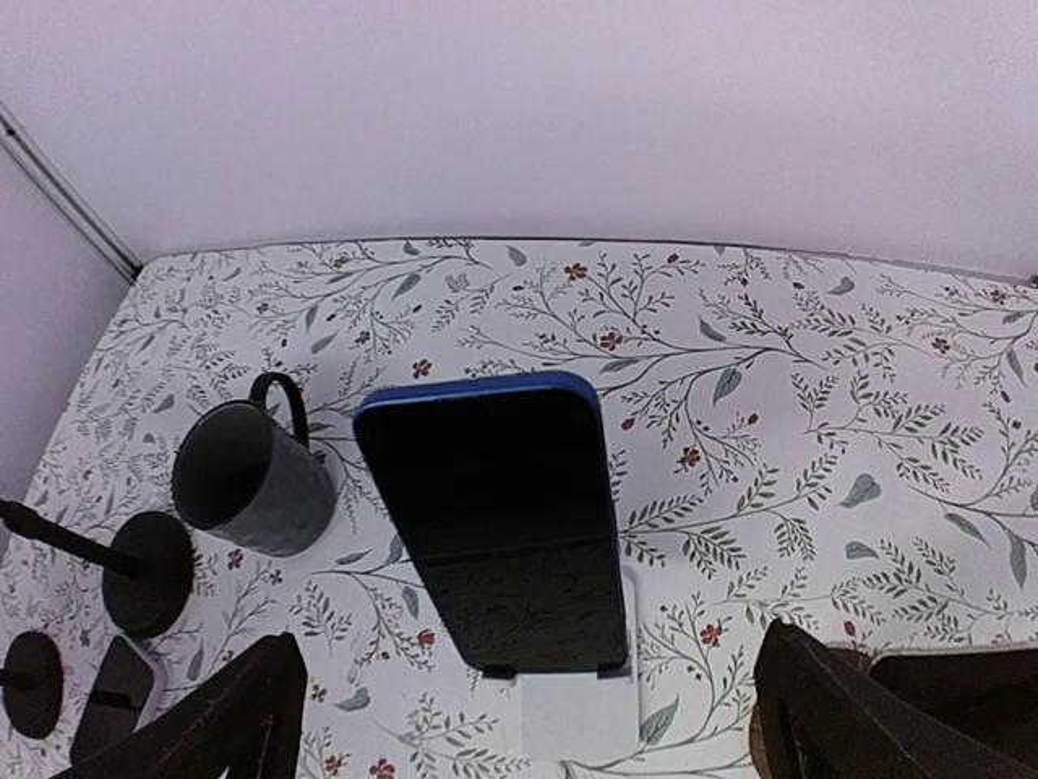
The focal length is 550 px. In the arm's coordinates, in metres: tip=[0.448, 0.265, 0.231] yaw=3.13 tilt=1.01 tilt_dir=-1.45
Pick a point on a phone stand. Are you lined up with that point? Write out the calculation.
Phone stand: pixel (578, 714)
Going straight down, the gripper lands at: (598, 680)
Offset right in the picture ≈ -0.020 m
Offset up in the picture ≈ -0.018 m
Picture right, in the arm's axes = (cos(yaw), sin(yaw)) = (cos(3.13), sin(3.13)) = (-1.000, 0.012)
Picture up, in the arm's axes = (-sin(yaw), cos(yaw)) = (-0.012, -1.000)
Move = offset right × picture right + offset up × picture up = -0.020 × (-1.000, 0.012) + (-0.018) × (-0.012, -1.000) = (0.020, 0.018) m
New position = tip + move = (0.448, 0.265) + (0.020, 0.018) = (0.468, 0.283) m
Length of the move = √(0.020² + 0.018²) = 0.027 m
Lined up (within 0.02 m)? 0.027 ≥ 0.02, so no
